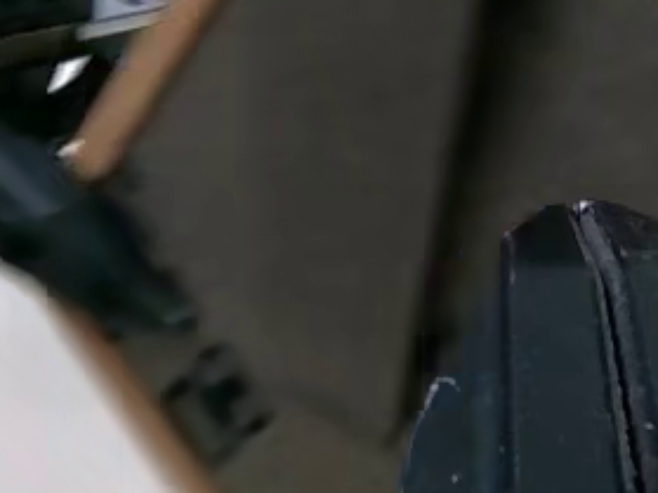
What depth does the camera see pixel (397, 187) at? No need to be exact. -> Approx. 0.15 metres.
Tell me the distance from the viewpoint to pixel (100, 24). No need to be exact. -> Approx. 0.24 metres.
Need to know the nearer one: pixel (529, 76) or pixel (482, 352). -> Pixel (482, 352).
